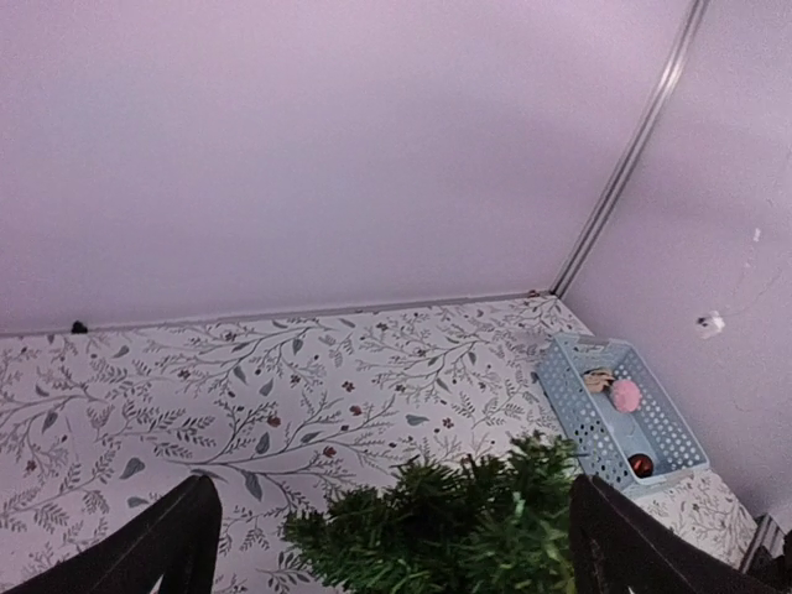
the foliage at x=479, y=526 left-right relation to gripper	Right.
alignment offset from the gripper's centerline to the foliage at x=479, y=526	Right 38 millimetres, then down 79 millimetres.
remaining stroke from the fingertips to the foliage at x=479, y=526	43 millimetres.
